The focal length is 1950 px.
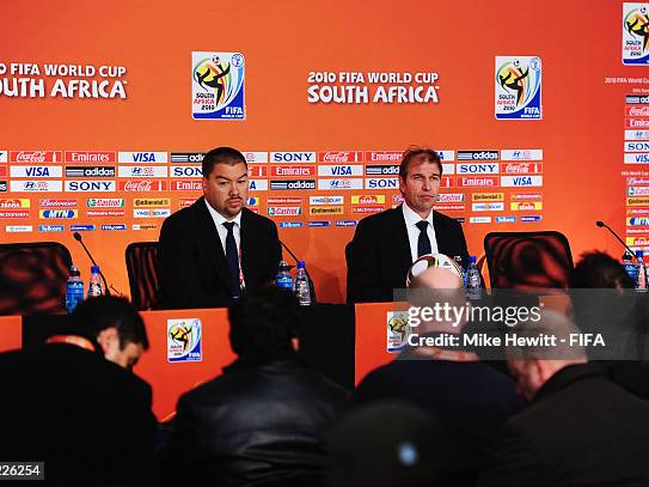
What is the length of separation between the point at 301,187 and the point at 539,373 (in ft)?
27.8

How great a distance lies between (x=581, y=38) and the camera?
537 inches

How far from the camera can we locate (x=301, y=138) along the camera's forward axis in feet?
42.2

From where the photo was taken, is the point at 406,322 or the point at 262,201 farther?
the point at 262,201

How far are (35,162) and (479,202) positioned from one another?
3197mm

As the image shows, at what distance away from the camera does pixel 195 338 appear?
25.8 feet

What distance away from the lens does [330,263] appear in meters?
13.0

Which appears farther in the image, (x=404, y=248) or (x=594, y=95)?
(x=594, y=95)

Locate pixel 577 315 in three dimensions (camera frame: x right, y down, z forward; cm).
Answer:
(80, 23, 611)

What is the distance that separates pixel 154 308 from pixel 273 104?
117 inches

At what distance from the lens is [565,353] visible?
4370 millimetres

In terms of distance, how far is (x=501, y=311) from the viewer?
857 cm

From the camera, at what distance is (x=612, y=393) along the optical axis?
413 cm

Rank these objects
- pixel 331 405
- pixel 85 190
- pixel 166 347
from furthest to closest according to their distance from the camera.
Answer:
pixel 85 190 → pixel 166 347 → pixel 331 405

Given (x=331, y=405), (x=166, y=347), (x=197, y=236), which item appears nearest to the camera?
(x=331, y=405)

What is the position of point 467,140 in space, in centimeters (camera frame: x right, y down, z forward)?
(99, -71, 1338)

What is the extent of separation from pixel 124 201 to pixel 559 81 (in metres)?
3.28

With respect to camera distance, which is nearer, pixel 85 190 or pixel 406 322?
pixel 406 322

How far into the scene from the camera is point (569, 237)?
44.9 ft

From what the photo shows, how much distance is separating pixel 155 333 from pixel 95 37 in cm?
476

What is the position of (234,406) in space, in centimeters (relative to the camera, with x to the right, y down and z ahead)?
(-21, 39, 461)

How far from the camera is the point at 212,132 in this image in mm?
12587

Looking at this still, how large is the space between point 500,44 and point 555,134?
0.77m
